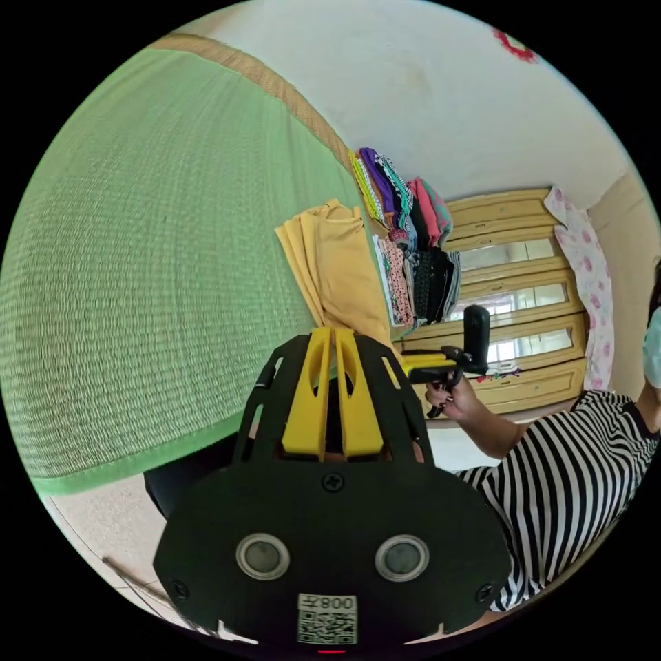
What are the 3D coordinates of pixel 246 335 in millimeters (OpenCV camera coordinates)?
(-75, -1, 160)

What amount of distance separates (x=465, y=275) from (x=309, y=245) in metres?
1.222

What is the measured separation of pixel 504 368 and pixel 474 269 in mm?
657

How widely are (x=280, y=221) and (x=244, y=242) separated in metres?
0.069

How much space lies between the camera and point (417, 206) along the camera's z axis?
0.791 meters

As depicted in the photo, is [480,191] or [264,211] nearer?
[264,211]

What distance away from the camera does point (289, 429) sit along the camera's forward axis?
0.216 ft

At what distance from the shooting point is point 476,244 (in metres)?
0.930

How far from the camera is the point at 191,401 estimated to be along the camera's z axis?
11.3 centimetres

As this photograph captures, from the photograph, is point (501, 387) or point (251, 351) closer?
point (251, 351)

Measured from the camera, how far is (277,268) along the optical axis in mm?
196

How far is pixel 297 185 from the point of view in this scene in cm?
24.1

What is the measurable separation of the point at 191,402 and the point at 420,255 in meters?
0.947

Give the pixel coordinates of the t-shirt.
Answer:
(337, 268)

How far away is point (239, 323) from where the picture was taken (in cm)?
15.6

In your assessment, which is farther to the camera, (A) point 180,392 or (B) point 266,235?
(B) point 266,235

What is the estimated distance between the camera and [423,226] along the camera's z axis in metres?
0.807

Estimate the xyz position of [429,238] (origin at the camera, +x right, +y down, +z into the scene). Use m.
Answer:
(0.480, -0.485, 0.822)

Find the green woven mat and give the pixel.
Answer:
(151, 275)
